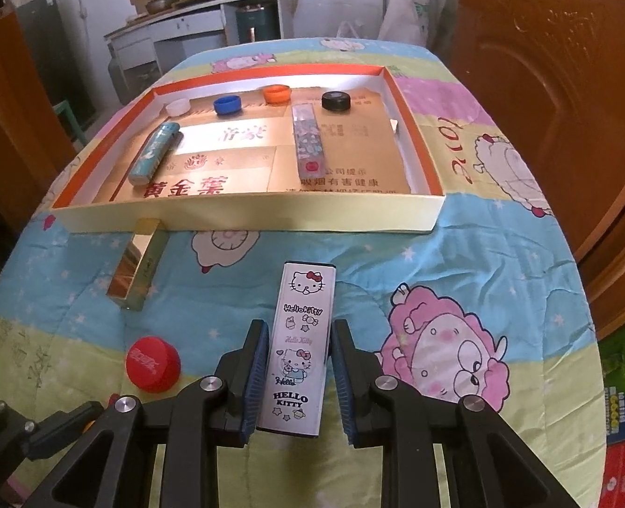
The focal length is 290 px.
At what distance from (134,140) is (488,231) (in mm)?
354

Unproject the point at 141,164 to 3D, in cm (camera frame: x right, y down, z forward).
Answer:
(-15.1, -8.0, 21.5)

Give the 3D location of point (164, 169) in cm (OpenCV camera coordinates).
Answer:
(-13.2, -7.6, 22.7)

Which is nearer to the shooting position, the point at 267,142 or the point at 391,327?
the point at 391,327

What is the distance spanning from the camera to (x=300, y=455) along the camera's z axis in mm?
107

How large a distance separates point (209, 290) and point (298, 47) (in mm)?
502

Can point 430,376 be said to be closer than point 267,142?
Yes

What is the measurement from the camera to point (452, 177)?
0.686 feet

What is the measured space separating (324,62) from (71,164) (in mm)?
393

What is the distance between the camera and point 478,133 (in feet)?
0.836

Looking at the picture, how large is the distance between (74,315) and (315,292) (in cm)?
17.2

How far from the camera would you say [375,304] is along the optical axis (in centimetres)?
15.0

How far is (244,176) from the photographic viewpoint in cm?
21.2

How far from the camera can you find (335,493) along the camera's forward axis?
0.095 metres

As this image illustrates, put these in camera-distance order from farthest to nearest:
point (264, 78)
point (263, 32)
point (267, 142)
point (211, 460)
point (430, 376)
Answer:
1. point (263, 32)
2. point (264, 78)
3. point (267, 142)
4. point (430, 376)
5. point (211, 460)

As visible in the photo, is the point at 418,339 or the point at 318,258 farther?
the point at 318,258

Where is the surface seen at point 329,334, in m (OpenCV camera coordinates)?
(0.007, 0.034, 0.119)

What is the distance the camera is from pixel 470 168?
0.713ft

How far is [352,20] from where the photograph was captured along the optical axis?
1.455 m

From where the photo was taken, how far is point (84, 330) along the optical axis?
14.3 centimetres

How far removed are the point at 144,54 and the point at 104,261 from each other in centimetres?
194.1

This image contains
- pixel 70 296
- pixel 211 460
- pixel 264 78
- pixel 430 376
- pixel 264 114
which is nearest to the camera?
pixel 211 460

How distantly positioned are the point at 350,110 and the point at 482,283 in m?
0.206
